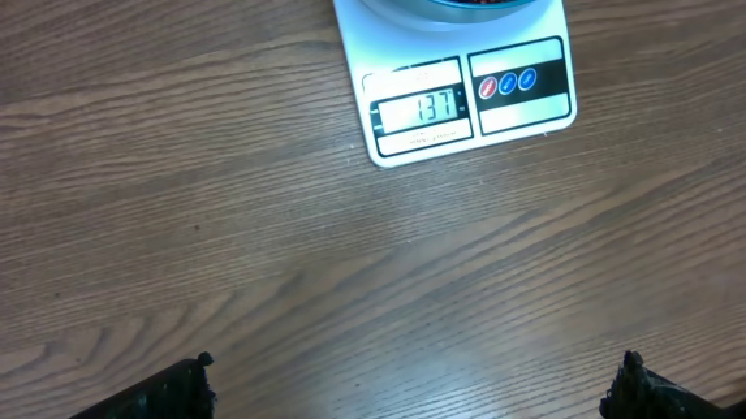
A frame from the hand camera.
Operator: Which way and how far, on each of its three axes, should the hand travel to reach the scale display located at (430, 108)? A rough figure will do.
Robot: 0 inches to the right / 1 inch up / 9 inches forward.
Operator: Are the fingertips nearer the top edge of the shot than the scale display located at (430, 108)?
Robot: No.
